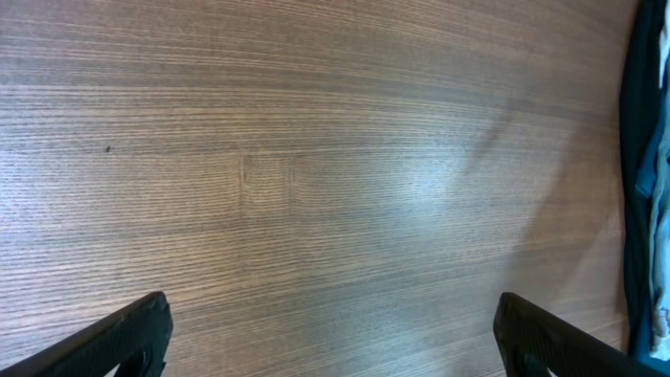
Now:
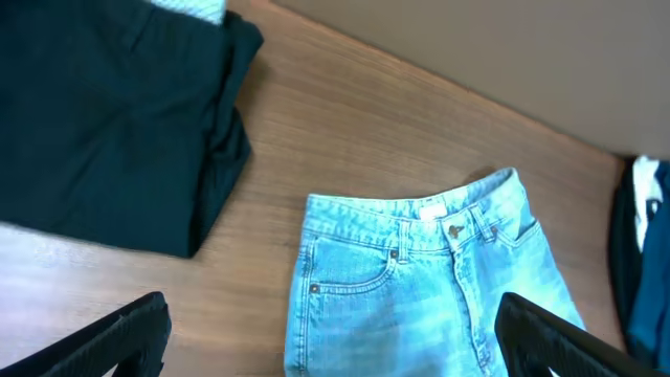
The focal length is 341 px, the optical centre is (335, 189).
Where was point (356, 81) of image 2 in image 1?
out of view
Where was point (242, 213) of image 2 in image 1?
out of view
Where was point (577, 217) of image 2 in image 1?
[587, 48]
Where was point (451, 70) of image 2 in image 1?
out of view
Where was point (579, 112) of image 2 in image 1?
out of view
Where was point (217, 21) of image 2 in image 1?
out of view
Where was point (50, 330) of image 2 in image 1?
out of view
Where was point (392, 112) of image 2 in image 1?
out of view
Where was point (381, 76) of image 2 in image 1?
out of view
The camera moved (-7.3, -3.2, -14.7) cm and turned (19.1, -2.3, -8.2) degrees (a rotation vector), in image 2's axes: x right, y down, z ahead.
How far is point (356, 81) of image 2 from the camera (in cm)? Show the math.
Match in image 1: out of view, so can't triangulate
Depth ≈ 43.2 cm
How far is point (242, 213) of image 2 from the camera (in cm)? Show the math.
Match in image 1: out of view, so can't triangulate
Depth ≈ 34.0 cm
